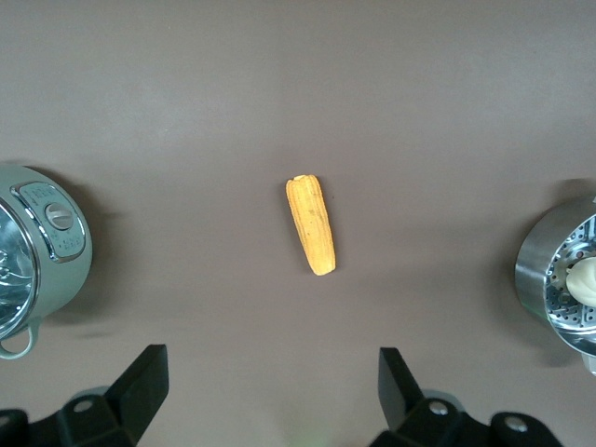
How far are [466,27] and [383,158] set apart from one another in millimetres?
218

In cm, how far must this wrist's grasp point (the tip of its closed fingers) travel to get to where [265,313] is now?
45.8

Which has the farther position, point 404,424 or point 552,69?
point 552,69

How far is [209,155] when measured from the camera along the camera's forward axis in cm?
56.1

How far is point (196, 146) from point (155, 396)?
472mm

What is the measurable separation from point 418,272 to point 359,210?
142 mm

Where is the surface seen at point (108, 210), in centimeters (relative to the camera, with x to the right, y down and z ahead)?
(-31.2, -2.3, 58.3)

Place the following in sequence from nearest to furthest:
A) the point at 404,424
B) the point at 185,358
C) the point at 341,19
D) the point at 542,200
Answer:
the point at 404,424 → the point at 341,19 → the point at 542,200 → the point at 185,358

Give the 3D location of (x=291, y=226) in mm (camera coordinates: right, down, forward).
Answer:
(-15, 3, 580)

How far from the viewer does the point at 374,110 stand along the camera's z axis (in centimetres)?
54.1

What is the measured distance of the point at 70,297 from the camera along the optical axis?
1.830ft

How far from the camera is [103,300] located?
24.16 inches

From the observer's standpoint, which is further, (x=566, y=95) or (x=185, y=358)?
(x=185, y=358)

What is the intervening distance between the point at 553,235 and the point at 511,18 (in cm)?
31.8

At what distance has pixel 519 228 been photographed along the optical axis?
22.45 inches

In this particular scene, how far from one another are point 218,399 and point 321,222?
15.05 inches

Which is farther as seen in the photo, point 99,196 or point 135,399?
point 99,196

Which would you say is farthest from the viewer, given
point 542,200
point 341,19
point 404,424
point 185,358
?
point 185,358

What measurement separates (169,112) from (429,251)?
1.526ft

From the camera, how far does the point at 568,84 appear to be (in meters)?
0.53

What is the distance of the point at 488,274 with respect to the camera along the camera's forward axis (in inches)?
23.09

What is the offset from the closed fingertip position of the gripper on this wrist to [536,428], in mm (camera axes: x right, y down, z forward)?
(73, -6, -70)

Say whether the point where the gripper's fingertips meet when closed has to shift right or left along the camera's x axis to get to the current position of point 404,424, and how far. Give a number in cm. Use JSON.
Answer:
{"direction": "right", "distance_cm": 4.0}

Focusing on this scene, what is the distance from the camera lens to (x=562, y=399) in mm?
628

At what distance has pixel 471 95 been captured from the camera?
533 millimetres

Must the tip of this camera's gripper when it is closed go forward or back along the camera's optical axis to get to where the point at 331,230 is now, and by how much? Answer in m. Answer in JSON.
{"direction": "forward", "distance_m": 0.416}

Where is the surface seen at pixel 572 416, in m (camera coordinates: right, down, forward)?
(0.482, 0.340, 0.634)
